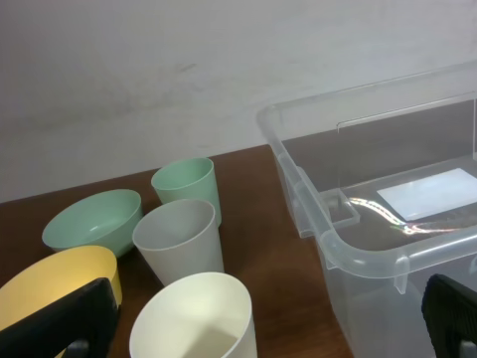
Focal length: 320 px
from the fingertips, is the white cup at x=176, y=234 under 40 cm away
yep
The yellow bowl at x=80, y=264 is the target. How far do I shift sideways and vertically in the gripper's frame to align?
left 20.5 cm; down 15.8 cm
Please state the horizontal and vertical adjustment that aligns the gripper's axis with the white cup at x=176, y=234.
left 10.0 cm; down 12.4 cm
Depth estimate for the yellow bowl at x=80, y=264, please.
34.1 cm
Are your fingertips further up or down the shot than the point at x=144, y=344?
up
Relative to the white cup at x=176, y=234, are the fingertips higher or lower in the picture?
lower
